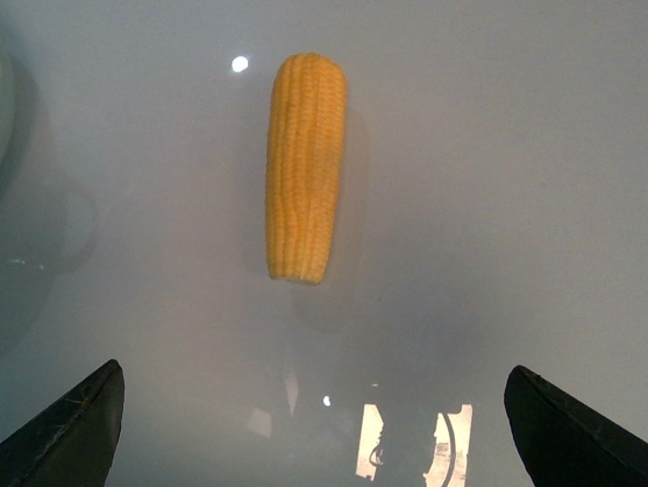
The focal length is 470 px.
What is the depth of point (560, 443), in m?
0.082
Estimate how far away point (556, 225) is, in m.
0.305
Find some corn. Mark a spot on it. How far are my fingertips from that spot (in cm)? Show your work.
Where the fingertips would meet: pixel (312, 380), depth ≈ 10.0 cm
Corn: pixel (307, 100), depth ≈ 27.4 cm
Forward = object depth - fingertip depth = 27.4 - 10.0 = 17.4 cm
Right of the fingertips ≈ 1.1 cm
Down from the fingertips ≈ -12.6 cm
Total distance = √(forward² + right² + down²) = √(17.4² + 1.1² + (-12.6)²) = 21.5 cm
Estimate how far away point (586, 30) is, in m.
0.325
